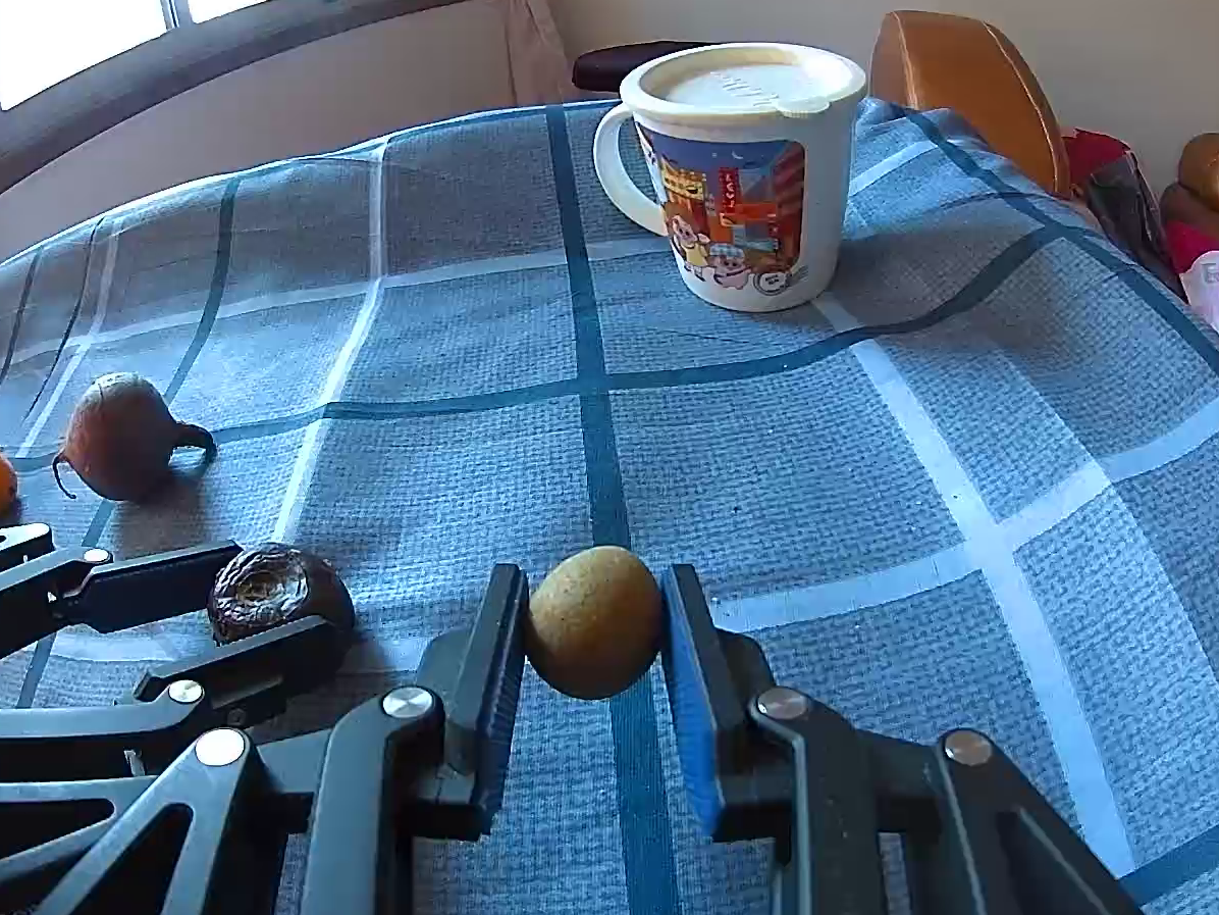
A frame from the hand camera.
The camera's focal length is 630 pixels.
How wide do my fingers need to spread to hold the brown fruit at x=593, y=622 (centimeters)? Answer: ~2.7 centimeters.
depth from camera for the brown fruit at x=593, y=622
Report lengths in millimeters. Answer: ~104 millimeters.
